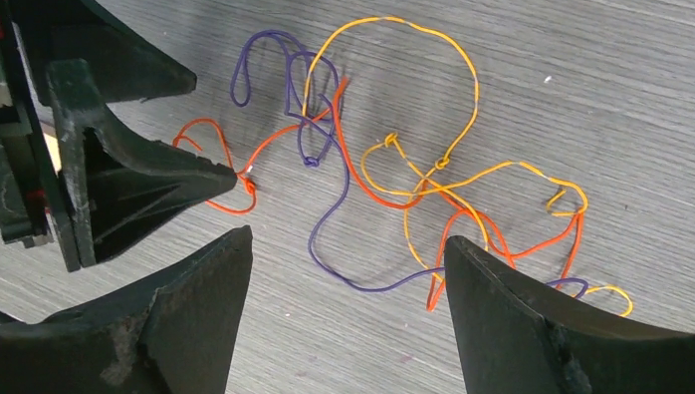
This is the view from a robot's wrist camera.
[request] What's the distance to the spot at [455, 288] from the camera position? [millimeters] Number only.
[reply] 133
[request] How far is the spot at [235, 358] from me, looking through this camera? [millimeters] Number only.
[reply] 299
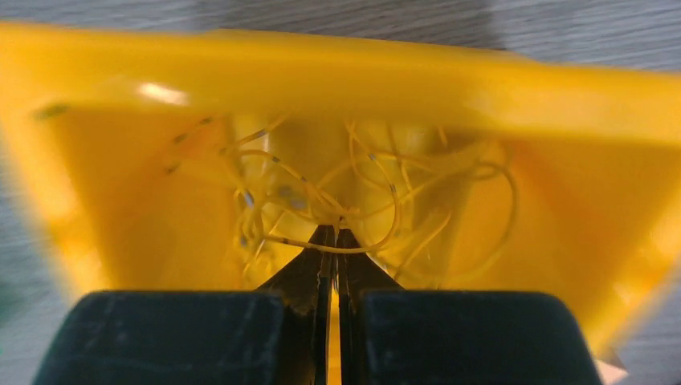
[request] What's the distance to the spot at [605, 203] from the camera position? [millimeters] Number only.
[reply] 71
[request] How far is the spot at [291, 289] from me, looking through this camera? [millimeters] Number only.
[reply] 79
